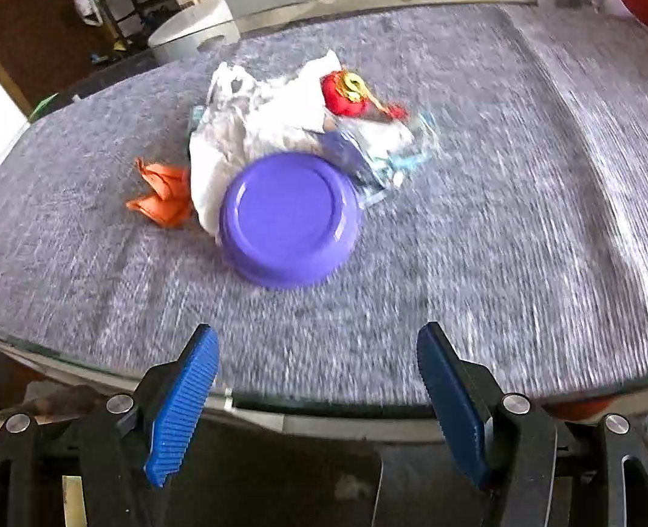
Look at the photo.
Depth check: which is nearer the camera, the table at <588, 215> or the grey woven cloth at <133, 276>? the table
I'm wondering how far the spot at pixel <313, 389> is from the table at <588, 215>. 0.172 m
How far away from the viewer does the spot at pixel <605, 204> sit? 0.167 m
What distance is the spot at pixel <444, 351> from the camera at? 0.097 m
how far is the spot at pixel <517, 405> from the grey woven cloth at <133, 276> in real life 0.230 m
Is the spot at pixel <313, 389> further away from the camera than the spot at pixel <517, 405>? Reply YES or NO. YES
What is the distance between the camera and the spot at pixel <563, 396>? 0.130 m
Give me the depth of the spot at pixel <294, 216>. 0.186 m
